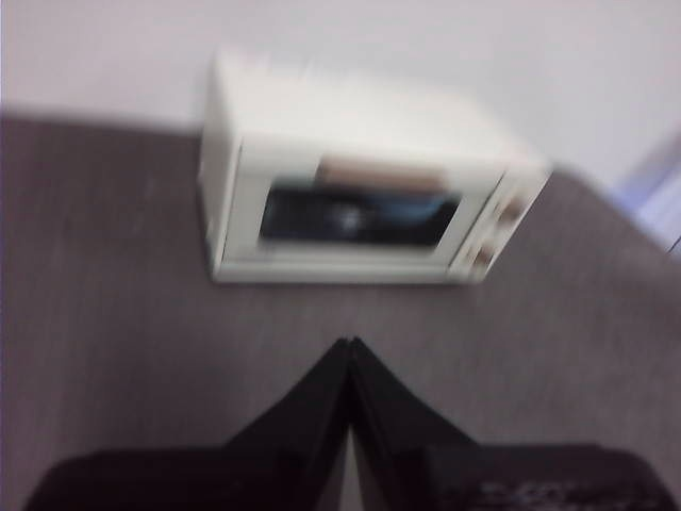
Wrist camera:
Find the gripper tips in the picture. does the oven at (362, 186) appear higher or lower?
The oven at (362, 186) is higher in the picture.

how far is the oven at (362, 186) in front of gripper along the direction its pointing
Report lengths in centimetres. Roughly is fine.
I'd say 38 cm.

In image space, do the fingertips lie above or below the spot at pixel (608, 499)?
The fingertips appear above the spot at pixel (608, 499) in the 2D image.

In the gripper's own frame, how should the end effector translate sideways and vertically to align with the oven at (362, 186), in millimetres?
The in-plane displacement from the gripper axis to the oven at (362, 186) amounts to 13 mm to the right and 34 mm down.

